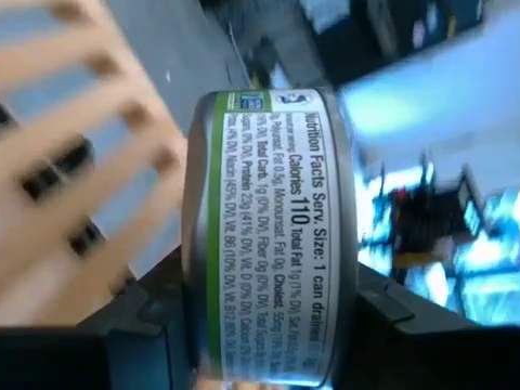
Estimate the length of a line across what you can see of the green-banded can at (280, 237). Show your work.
Real span ≈ 3.3 cm
Edge pixels: (182, 237), (356, 237)
Span in pixels = 356 - 182 = 174 px
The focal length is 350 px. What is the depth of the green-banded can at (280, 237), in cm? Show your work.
Distance from the camera = focal length × real span / span in pixels = 350 × 3.3 / 174 = 6.6 cm
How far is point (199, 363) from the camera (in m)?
0.076
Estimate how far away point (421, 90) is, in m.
3.755
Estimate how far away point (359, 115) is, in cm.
418.6
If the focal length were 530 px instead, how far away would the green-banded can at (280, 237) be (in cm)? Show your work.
Distance from the camera = focal length × real span / span in pixels = 530 × 3.3 / 174 = 10.1 cm
